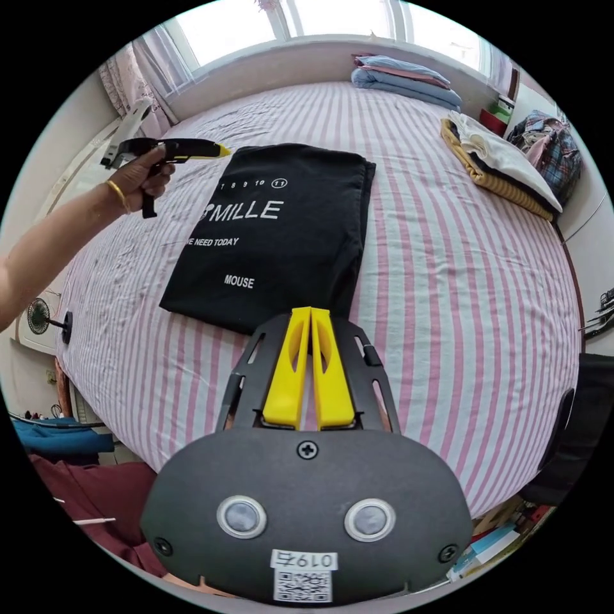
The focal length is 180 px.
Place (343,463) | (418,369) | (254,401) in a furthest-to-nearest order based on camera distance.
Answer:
(418,369)
(254,401)
(343,463)

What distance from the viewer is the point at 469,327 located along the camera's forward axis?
13.6cm

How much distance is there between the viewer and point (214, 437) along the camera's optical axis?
44 millimetres

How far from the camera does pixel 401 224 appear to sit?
17.3 cm

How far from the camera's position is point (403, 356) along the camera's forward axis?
0.145 meters

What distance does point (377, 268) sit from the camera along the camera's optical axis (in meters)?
0.169

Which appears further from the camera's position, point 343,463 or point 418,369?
point 418,369

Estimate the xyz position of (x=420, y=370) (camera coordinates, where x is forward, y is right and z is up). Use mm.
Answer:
(139, 102, -54)

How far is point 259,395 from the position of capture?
6.6cm

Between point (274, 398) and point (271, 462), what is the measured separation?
0.027 m

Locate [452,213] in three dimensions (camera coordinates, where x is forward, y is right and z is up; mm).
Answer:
(159, 177, 120)

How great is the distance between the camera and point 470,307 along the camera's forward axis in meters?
0.140

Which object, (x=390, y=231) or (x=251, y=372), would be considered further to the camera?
(x=390, y=231)

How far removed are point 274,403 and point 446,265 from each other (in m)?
0.204

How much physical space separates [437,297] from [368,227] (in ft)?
0.337

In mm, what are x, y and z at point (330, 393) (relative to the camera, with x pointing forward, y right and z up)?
(68, 9, -33)

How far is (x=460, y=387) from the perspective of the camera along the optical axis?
5.00 inches

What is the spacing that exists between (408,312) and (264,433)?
0.156 metres

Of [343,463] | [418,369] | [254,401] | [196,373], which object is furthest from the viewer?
[196,373]

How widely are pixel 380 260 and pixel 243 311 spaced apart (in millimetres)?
147

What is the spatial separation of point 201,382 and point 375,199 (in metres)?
0.296

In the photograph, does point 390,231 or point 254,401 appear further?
point 390,231

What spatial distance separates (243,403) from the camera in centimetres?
6.2
